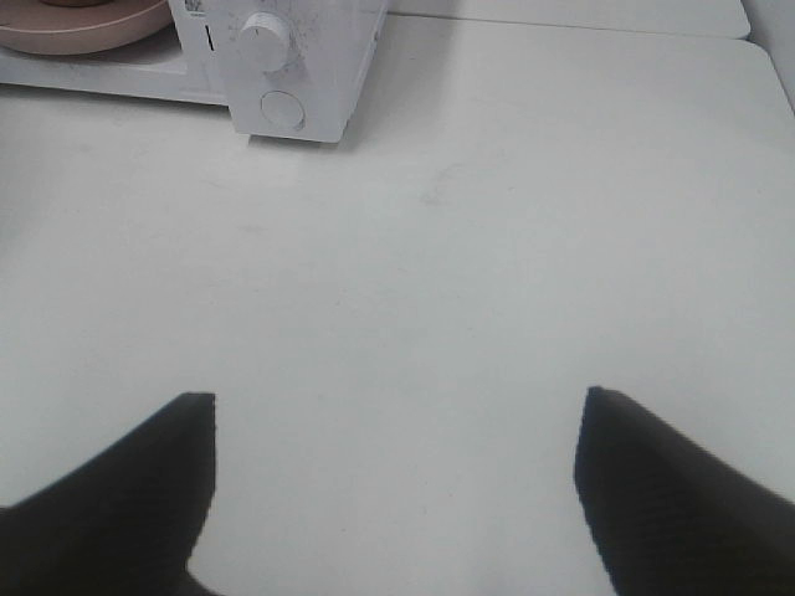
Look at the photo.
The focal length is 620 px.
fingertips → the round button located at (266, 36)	382 millimetres.
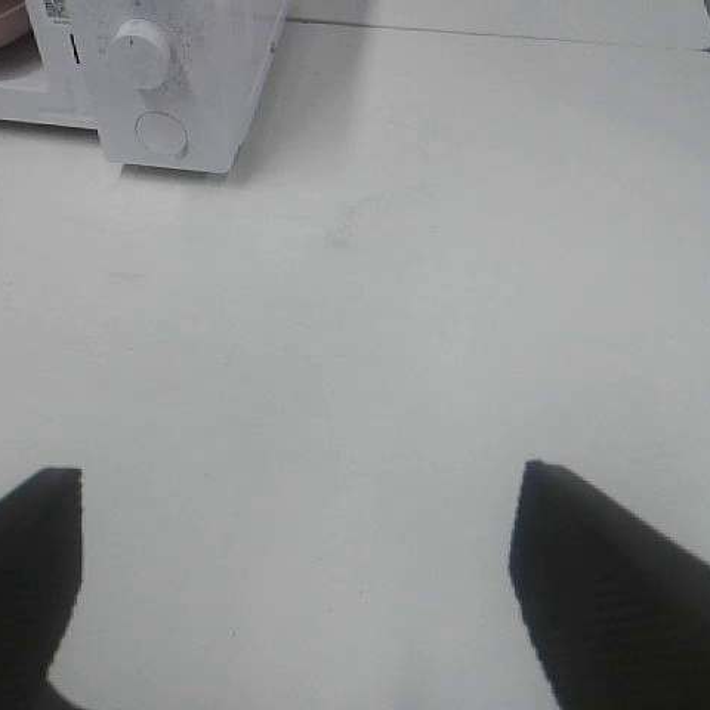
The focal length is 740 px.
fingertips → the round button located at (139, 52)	384 millimetres.
